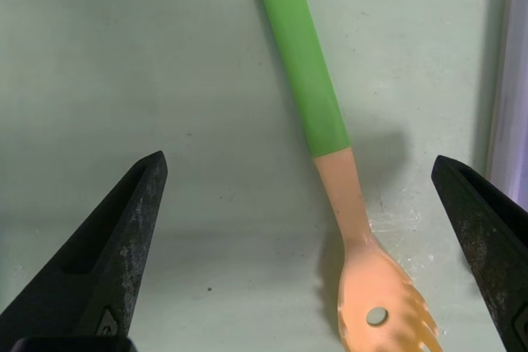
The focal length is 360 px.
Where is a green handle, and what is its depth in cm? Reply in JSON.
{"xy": [292, 0], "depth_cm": 12.2}
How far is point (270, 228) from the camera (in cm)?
14.6
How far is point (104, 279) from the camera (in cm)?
7.4
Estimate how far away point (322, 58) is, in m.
0.128
